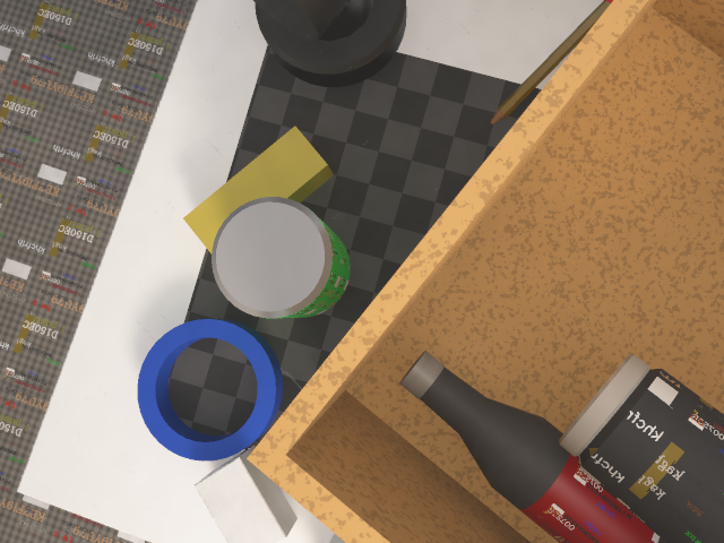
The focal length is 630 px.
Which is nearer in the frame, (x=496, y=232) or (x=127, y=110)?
(x=496, y=232)

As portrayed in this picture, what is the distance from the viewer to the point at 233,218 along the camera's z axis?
1.250 ft

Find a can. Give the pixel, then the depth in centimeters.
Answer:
(279,260), 37.7 centimeters

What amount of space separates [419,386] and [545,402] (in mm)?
105

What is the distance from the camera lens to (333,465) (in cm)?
29.1

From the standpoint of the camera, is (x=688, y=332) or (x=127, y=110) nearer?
(x=688, y=332)

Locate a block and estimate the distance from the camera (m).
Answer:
(261, 179), 0.459 m

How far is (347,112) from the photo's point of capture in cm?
49.2

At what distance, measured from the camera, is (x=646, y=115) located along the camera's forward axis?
0.47 m

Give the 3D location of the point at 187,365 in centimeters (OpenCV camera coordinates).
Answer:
(-13.5, 7.3, 49.0)

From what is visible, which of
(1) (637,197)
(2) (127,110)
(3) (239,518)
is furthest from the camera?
(2) (127,110)

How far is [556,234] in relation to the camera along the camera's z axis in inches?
18.45

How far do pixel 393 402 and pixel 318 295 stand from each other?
0.13 metres

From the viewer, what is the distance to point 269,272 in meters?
0.38

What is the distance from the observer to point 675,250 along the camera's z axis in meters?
0.46

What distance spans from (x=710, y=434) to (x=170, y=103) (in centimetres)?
44.6

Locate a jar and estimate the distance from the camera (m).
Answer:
(679, 460), 0.341 m

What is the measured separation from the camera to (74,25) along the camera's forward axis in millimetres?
1193

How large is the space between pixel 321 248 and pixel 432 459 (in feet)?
0.64

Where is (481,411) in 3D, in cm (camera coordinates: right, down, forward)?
(8.1, 9.5, 42.1)
